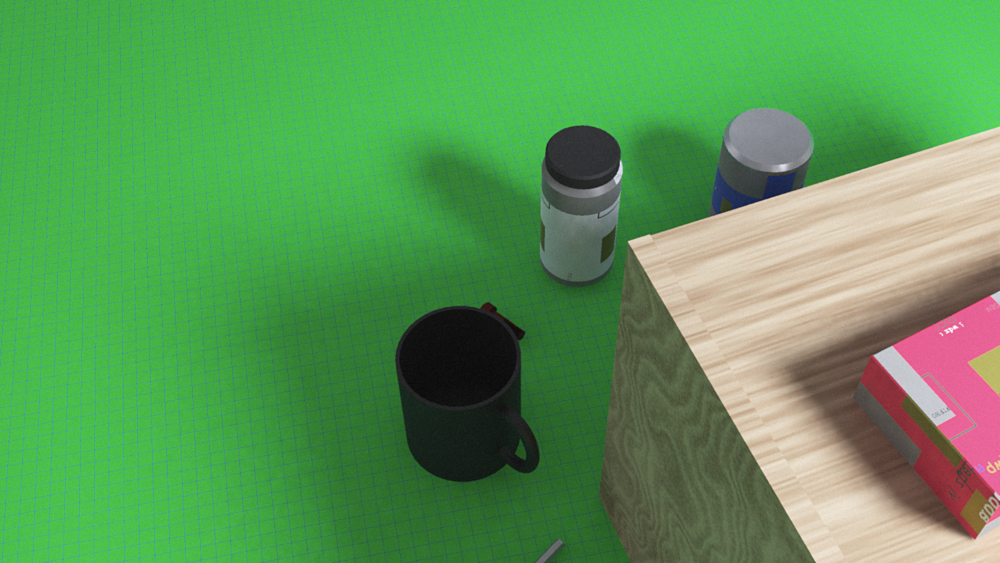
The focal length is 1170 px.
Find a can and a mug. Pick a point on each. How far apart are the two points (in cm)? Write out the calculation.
Can: pixel (760, 158), depth ≈ 95.1 cm
Mug: pixel (463, 375), depth ≈ 94.0 cm
Gap across the image ≈ 29.8 cm
Depth gap = 95.1 − 94.0 = 1.1 cm
Straight-line distance = √(gap across the image² + depth gap²) = √(29.8² + 1.1²) = 29.8 cm
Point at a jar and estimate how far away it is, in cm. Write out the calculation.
Pixel: (579, 205)
Edges: (540, 205), (619, 207)
Span in pixels = √((619 − 540)² + (207 − 205)²) = 79 px
Real span ≈ 6.3 cm
Distance from the camera = focal length × real span ÷ span in pixels = 1170 × 6.3 ÷ 79 = 93.3 cm
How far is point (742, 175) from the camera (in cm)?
96.2
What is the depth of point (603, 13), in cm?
123.3
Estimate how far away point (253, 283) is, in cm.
101.9
